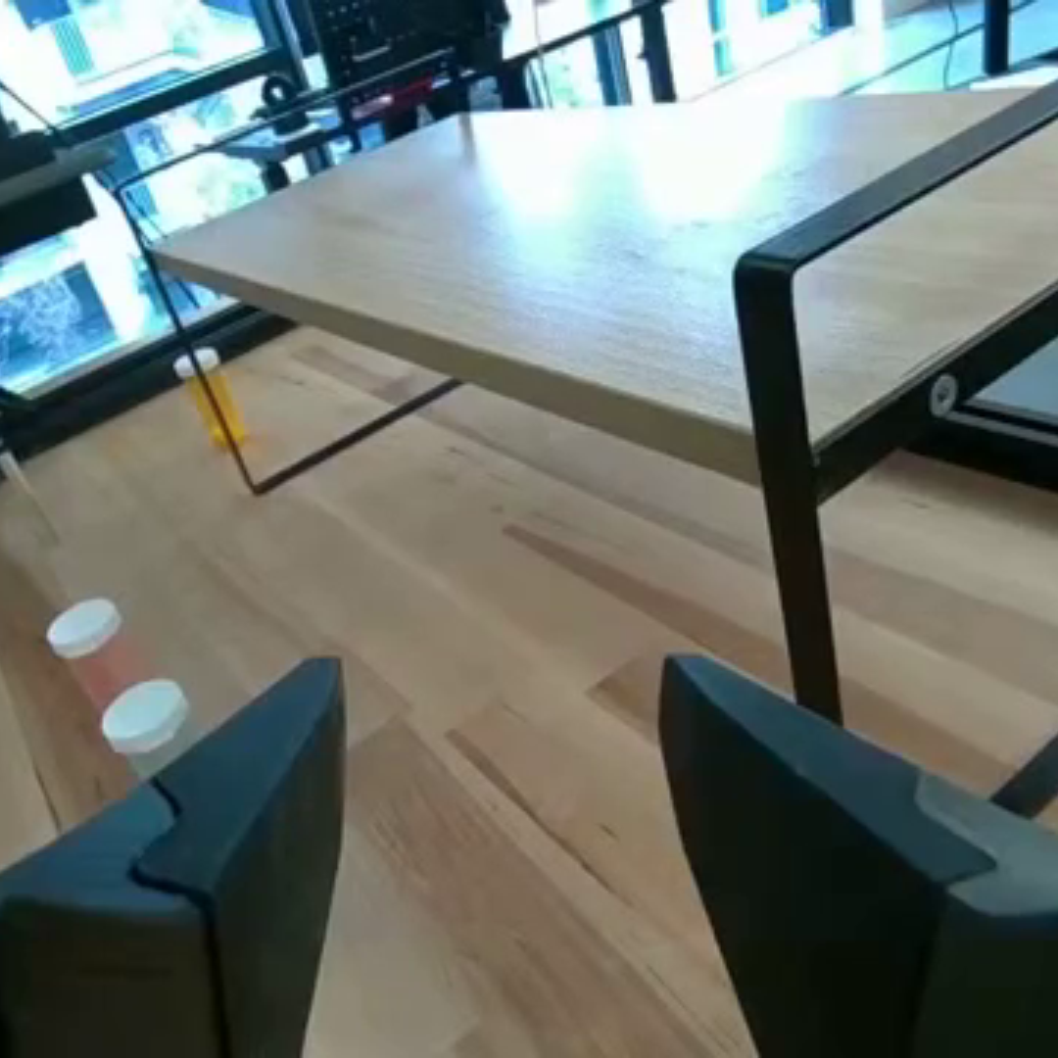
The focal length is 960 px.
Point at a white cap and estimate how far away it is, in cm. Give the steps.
Pixel: (145, 718)
Opposite edges: (106, 736), (184, 697)
Apparent span = sqrt((184 - 106)^2 + (736 - 697)^2) = 87 px
Actual span: about 2.7 cm
Distance from the camera = focal length * actual span / apparent span = 960 * 2.7 / 87 = 29.8 cm
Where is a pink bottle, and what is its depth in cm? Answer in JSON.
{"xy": [92, 645], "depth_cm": 34.7}
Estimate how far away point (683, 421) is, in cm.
18.0
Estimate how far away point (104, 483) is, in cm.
62.7
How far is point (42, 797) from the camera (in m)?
0.375
